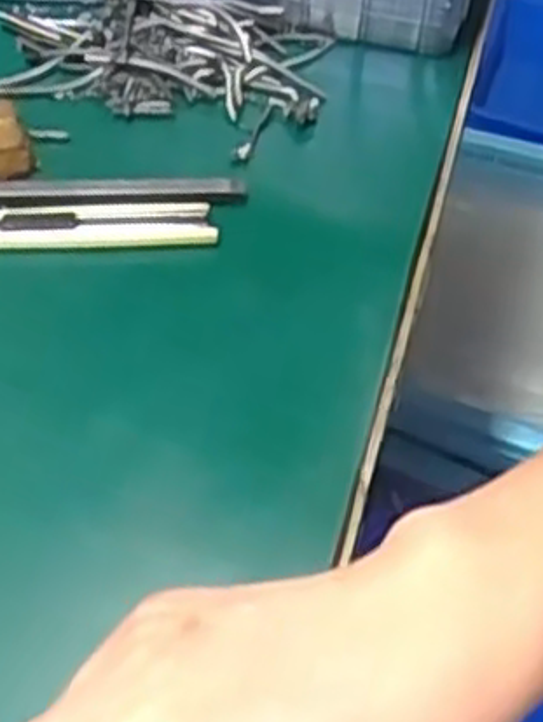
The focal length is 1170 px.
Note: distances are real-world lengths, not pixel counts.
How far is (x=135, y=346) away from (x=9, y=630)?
0.11m

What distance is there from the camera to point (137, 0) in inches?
20.20

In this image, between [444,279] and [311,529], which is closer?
[311,529]

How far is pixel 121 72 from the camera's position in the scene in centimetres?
49.5

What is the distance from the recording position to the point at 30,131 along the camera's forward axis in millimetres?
471

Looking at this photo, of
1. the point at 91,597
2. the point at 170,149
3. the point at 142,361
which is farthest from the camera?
the point at 170,149

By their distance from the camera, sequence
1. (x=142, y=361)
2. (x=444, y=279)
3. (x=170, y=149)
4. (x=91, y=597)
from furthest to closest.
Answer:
(x=444, y=279) > (x=170, y=149) > (x=142, y=361) > (x=91, y=597)

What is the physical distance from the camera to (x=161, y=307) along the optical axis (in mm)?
420

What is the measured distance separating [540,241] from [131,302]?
503 millimetres

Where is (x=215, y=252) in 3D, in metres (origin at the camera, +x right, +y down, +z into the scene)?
(-0.021, -0.041, 0.439)

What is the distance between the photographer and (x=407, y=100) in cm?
53.1

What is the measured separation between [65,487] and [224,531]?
52 millimetres

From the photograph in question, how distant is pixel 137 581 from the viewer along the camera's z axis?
13.90 inches

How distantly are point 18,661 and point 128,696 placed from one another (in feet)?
0.25

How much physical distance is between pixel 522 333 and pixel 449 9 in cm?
30.9

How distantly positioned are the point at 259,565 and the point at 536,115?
1115 mm

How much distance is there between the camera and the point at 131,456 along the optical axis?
38.2cm

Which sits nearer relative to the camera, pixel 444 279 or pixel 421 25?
pixel 421 25

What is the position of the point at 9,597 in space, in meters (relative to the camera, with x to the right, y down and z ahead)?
(-0.075, 0.067, 0.346)

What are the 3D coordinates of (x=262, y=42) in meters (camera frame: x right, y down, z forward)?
(-0.004, -0.146, 0.521)

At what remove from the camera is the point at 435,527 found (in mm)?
297

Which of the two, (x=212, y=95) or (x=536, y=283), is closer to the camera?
(x=212, y=95)

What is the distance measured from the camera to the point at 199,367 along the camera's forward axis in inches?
16.13
